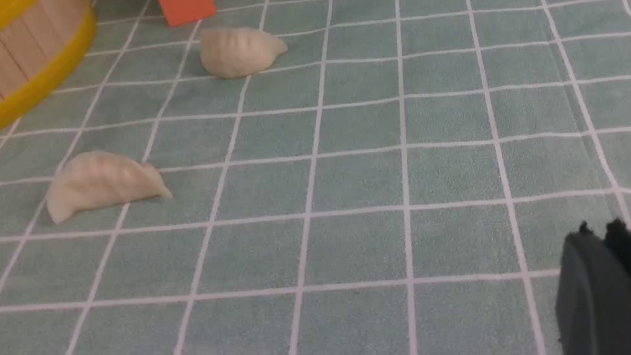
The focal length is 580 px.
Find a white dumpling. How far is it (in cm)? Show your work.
Position in the image: (103, 180)
Edge pixels: (98, 150), (110, 205)
Size in the image = √((110 − 98)² + (205 − 150)²) = 56 px
Actual size ≈ 3.0 cm
Depth = focal length × actual size / size in the image = 580 × 3.0 / 56 = 31.1 cm
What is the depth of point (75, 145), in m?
0.349
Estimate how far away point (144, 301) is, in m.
0.264
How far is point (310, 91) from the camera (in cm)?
35.7
